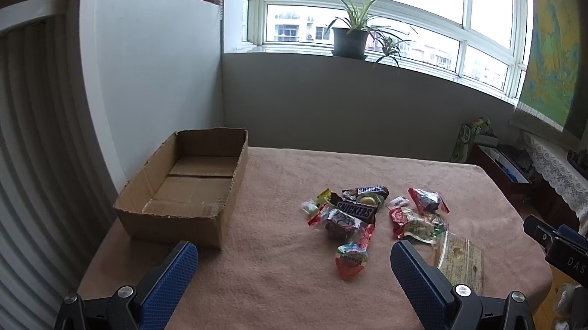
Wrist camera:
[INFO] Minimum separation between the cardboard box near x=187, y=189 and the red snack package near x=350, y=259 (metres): 0.136
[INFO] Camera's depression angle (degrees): 32
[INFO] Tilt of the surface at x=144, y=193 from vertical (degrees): 6
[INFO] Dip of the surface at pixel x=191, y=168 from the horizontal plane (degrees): 3
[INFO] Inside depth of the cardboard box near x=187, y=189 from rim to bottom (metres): 0.059
